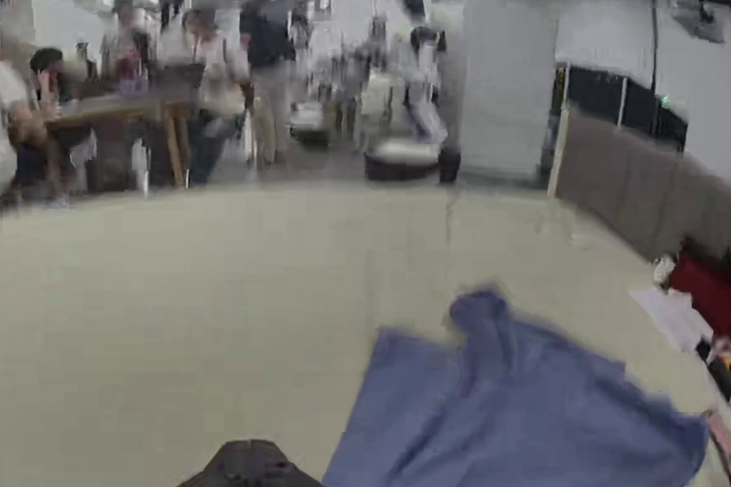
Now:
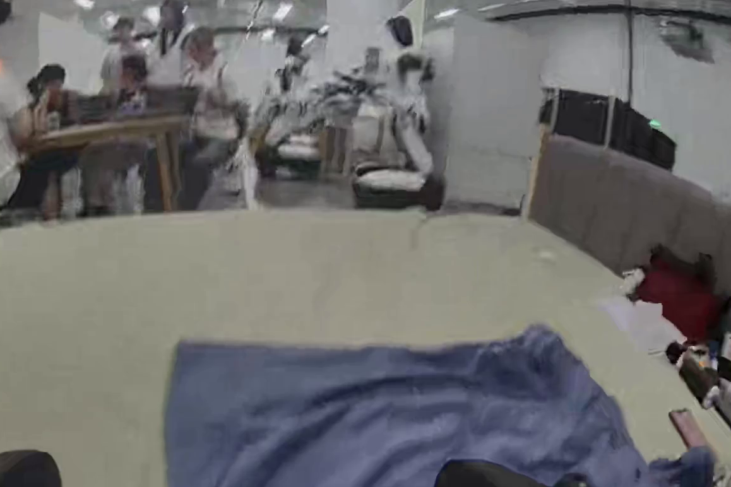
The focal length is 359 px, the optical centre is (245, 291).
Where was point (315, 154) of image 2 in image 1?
[324, 122]
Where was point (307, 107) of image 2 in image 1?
[314, 77]
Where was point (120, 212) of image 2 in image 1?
[127, 187]
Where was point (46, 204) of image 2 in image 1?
[49, 182]
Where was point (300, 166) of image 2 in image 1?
[310, 136]
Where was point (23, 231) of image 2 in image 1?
[28, 220]
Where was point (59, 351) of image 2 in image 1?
[81, 368]
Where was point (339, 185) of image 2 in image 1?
[350, 153]
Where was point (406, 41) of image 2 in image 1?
[417, 16]
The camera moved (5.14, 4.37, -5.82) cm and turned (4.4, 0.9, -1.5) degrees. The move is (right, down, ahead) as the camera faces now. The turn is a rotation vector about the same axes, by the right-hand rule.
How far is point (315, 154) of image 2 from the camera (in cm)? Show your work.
Match in image 1: (324, 122)
Lens distortion: too large to triangulate
Estimated depth ≈ 355.0 cm
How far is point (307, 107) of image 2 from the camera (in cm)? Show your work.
Match in image 1: (314, 77)
Lens distortion: too large to triangulate
Estimated depth ≈ 347.2 cm
